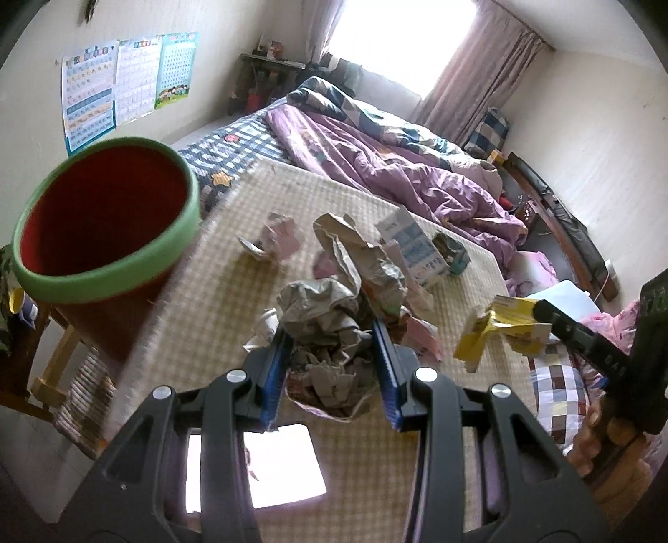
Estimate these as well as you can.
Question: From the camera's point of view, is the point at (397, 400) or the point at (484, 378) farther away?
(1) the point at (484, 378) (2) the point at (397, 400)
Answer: (1)

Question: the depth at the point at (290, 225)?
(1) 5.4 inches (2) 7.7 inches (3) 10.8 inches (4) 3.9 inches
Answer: (3)

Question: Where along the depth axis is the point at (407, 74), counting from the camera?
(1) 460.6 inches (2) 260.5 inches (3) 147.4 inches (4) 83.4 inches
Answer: (4)

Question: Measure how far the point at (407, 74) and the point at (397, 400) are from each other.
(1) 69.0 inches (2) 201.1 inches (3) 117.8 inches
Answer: (3)

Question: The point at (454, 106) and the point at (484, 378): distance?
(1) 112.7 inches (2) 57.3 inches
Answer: (1)

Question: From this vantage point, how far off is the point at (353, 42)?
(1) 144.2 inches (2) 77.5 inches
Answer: (2)

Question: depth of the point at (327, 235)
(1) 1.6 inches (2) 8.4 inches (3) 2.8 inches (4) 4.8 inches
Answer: (4)

